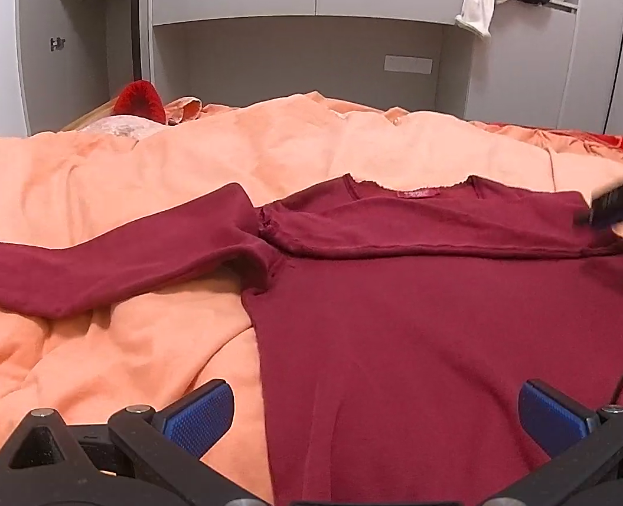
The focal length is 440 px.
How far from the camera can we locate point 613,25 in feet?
4.917

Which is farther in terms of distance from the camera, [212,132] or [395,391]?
[212,132]

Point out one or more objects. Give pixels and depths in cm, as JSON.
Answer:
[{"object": "orange bed", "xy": [76, 354], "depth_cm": 31.8}]

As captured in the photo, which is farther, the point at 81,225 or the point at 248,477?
the point at 81,225

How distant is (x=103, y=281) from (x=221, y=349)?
16.0cm

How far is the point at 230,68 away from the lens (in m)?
2.214

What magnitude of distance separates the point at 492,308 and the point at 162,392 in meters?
0.250

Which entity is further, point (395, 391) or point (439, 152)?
point (439, 152)

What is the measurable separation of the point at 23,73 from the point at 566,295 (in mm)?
2030

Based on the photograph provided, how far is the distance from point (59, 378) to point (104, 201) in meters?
0.333

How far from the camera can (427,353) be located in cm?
28.2

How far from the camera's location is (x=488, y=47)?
5.419 feet

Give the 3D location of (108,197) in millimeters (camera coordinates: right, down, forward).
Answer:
(-281, -78, 561)

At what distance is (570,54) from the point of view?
5.299ft

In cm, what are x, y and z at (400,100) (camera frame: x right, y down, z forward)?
(46.7, -84.4, 230.0)

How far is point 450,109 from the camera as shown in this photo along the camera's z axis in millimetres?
2049

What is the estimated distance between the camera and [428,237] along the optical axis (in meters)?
0.460

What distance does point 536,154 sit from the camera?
69.3 centimetres
